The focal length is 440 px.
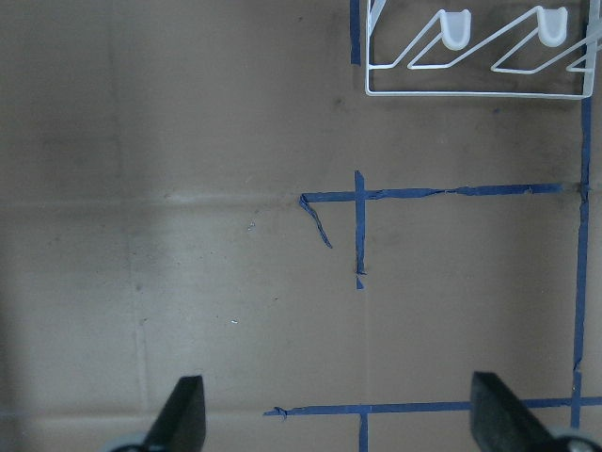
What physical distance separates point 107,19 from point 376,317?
0.421 meters

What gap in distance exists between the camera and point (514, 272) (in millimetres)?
472

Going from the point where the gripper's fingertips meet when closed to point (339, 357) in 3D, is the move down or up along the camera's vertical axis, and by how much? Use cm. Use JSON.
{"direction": "down", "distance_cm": 8.8}

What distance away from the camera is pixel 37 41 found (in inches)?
17.69

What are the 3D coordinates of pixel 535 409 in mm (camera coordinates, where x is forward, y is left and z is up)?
(490, -262, -206)

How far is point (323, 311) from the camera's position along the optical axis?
1.573 ft

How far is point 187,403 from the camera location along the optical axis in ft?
0.414

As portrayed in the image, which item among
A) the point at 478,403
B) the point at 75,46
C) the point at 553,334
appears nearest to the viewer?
the point at 478,403

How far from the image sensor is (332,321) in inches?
18.92

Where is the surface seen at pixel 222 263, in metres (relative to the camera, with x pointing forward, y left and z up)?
(0.474, 0.087, -0.040)

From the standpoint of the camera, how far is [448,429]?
49.4cm

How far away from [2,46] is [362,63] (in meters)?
0.374

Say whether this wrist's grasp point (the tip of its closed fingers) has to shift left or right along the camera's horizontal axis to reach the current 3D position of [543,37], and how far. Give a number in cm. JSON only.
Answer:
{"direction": "right", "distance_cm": 15.1}

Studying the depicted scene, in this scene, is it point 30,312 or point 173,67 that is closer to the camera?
point 173,67

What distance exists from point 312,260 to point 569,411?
0.337 metres

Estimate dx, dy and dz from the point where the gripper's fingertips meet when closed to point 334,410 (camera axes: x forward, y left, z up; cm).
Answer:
(33.2, -2.4, -14.9)

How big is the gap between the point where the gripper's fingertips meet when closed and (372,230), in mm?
319

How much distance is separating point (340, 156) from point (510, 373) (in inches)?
12.02

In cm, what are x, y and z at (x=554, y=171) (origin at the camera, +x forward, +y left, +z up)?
(46.0, -26.5, 5.7)

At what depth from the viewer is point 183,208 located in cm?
46.8

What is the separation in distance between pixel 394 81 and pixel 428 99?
0.130 ft

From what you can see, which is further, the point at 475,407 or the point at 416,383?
the point at 416,383

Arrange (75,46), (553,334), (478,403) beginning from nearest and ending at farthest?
1. (478,403)
2. (75,46)
3. (553,334)

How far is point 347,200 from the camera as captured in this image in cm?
46.5

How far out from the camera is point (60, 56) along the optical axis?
0.451m

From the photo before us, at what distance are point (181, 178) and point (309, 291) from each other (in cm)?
18.4
